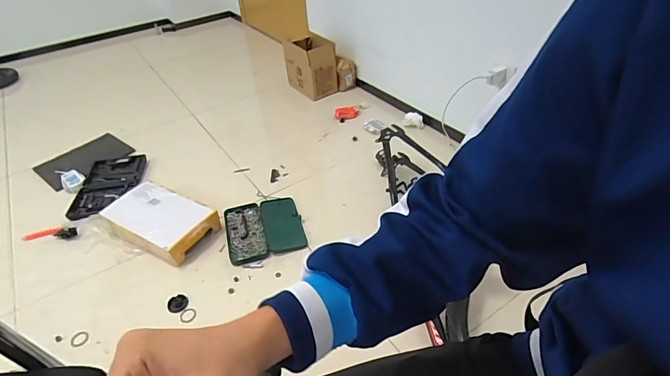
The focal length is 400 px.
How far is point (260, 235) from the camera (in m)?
1.342
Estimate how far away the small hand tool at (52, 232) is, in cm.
136.2
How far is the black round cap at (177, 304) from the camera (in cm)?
114.5
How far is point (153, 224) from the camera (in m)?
1.295
